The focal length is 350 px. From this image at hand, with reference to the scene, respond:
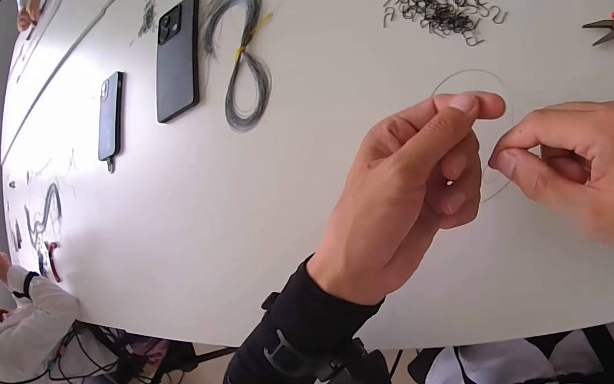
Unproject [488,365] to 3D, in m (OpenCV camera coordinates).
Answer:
(0.227, 0.232, 0.376)

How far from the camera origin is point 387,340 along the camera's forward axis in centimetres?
29.8

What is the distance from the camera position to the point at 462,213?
197 mm

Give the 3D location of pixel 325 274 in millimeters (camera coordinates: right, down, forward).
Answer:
(10, 47, 198)

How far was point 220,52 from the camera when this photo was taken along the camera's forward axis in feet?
1.25

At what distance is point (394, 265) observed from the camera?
19.8cm

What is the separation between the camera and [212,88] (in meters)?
0.39

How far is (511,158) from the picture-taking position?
167 mm

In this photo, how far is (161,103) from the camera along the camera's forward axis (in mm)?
420

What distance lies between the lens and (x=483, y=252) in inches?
10.43

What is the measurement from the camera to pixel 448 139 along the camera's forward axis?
0.569 ft
